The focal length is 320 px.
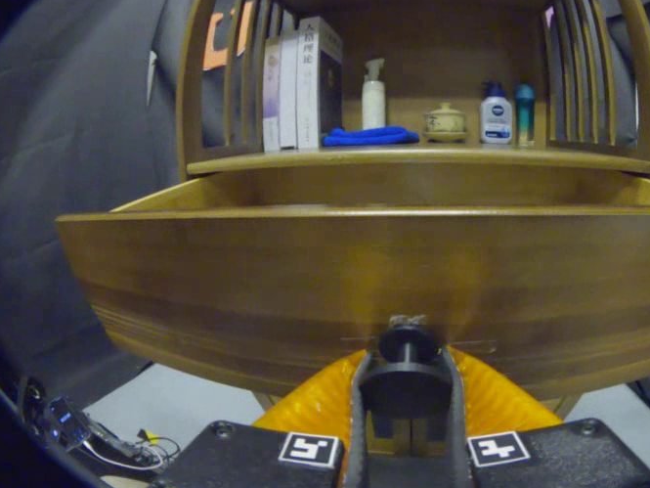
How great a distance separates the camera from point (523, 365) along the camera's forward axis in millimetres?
131

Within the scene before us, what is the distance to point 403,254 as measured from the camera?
129 millimetres

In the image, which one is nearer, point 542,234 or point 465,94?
point 542,234

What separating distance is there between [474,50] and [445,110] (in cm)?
19.8

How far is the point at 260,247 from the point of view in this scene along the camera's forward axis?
0.488 feet

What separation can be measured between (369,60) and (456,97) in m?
0.214

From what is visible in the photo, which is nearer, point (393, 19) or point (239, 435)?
point (239, 435)

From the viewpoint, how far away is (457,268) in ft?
0.406

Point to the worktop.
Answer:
[422,159]

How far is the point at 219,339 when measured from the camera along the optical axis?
18.7cm

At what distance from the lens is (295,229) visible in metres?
0.139

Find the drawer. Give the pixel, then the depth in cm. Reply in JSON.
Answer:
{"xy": [416, 283], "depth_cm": 13.2}

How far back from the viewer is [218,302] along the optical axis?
0.174 m

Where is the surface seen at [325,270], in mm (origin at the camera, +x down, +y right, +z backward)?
(14, 0, -143)

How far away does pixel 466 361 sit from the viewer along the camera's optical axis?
0.399ft

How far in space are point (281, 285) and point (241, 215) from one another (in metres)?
0.042

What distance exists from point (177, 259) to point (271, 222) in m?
0.075

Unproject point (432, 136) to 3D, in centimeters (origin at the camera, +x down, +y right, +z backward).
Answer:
(-23.5, 19.5, -53.9)

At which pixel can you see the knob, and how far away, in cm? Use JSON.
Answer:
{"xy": [409, 342], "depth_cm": 12.8}

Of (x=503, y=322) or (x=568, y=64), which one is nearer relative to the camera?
(x=503, y=322)
